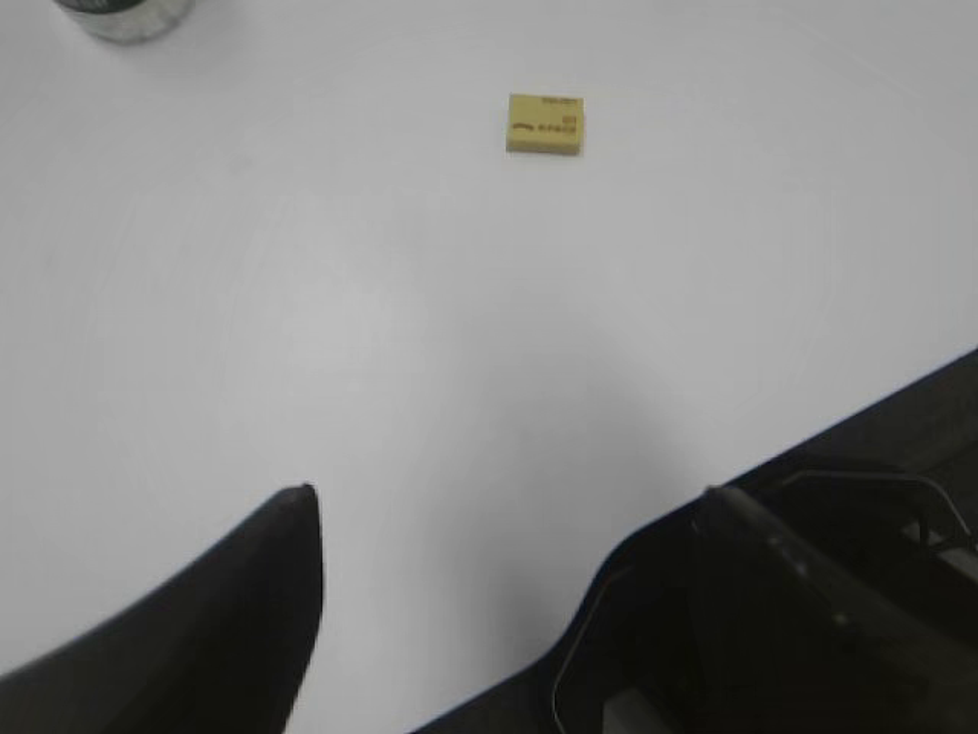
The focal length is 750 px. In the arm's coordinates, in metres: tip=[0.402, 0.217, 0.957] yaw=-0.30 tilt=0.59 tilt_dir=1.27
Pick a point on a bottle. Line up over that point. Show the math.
Bottle: at (124, 23)
Going straight down, the gripper lands at: (496, 529)
Error right in the picture ≈ -0.158 m
Error up in the picture ≈ 0.204 m
Picture right, in the arm's axes = (cos(yaw), sin(yaw)) = (cos(-0.30), sin(-0.30)) = (0.955, -0.296)
Picture up, in the arm's axes = (-sin(yaw), cos(yaw)) = (0.296, 0.955)
Move = error right × picture right + error up × picture up = -0.158 × (0.955, -0.296) + 0.204 × (0.296, 0.955) = (-0.091, 0.242) m
Target = tip + move = (0.402, 0.217) + (-0.091, 0.242) = (0.311, 0.459) m
Distance to move = √((-0.091)² + 0.242²) = 0.259 m
Lined up before moving (within 0.02 m)? 0.259 ≥ 0.02, so no
